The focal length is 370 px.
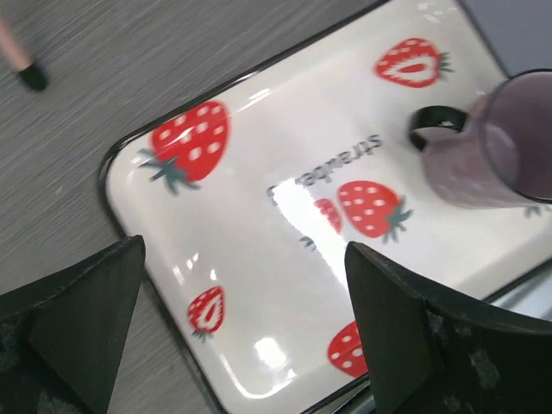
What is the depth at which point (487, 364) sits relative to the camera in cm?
6.4

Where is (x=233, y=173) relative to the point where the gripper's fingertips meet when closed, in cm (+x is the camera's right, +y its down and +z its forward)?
(-2.3, -4.6, 16.8)

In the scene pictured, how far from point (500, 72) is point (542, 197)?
132mm

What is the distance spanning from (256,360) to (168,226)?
133 millimetres

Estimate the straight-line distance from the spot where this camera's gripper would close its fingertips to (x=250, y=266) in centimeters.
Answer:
16.7

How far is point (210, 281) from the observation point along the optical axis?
0.31 meters

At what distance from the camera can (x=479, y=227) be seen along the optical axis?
333 millimetres

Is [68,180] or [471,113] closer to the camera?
[471,113]

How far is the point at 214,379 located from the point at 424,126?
0.25m

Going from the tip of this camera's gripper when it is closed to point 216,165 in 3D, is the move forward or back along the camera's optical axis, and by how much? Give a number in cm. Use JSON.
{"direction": "forward", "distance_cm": 16.7}

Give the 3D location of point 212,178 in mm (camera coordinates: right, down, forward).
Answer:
(-55, -25, 315)

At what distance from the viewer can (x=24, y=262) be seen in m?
0.30

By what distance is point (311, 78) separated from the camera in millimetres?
330

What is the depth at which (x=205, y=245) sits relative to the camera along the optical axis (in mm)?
310

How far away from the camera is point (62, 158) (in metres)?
0.31

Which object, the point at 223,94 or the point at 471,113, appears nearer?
the point at 471,113

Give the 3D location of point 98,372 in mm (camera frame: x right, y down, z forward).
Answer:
(-52, 48, 104)

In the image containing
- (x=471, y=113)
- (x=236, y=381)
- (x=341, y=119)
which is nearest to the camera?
(x=471, y=113)

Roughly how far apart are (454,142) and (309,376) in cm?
21.3

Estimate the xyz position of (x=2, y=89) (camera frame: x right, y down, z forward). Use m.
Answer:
(-0.241, -0.104, 0.309)

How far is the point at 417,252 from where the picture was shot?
32.6 centimetres

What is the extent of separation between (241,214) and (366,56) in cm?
17.8

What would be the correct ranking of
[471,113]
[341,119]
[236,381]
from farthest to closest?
[341,119]
[236,381]
[471,113]

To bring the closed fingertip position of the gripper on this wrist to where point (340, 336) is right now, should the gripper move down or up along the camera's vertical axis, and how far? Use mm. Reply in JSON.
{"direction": "down", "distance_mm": 91}

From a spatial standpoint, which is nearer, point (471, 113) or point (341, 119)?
point (471, 113)

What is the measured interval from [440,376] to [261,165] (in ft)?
0.84

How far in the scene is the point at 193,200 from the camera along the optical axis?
312 mm
